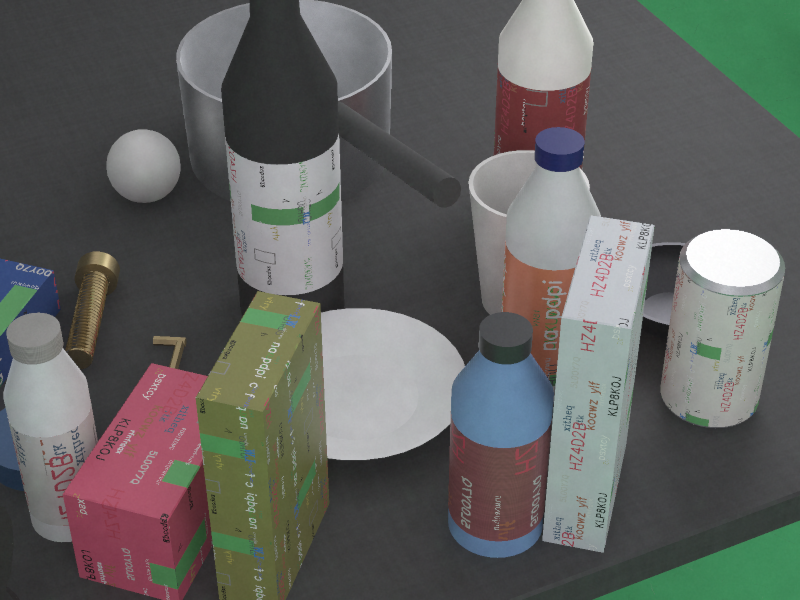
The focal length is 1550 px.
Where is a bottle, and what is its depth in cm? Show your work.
Location: (499, 442)
Opposite edges: (450, 433), (550, 436)
Apparent size = sqrt((550 - 450)^2 + (436 - 433)^2) = 100 px
Actual size ≈ 5.8 cm
Distance from the camera = focal length * actual size / apparent size = 1550 * 5.8 / 100 = 89.9 cm
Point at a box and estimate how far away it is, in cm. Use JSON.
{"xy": [145, 492], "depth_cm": 88.6}
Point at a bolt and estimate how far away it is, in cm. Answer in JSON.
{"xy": [90, 304], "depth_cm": 109.4}
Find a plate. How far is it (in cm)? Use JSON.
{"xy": [384, 382], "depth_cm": 106.0}
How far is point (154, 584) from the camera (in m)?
0.913
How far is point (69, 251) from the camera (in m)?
1.179
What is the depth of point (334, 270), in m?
1.086
